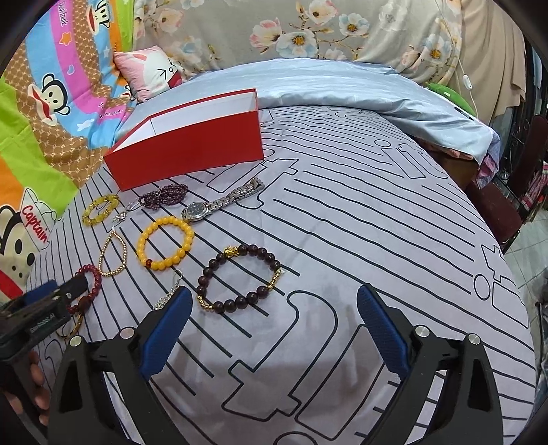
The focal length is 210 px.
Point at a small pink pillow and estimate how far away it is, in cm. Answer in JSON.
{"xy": [149, 71], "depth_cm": 66.0}
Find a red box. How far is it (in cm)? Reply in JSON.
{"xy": [212, 131], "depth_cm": 22.0}
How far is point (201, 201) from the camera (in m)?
0.22
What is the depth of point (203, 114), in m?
0.35
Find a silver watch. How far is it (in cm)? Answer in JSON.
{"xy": [197, 211], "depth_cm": 19.8}
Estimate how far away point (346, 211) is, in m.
0.18
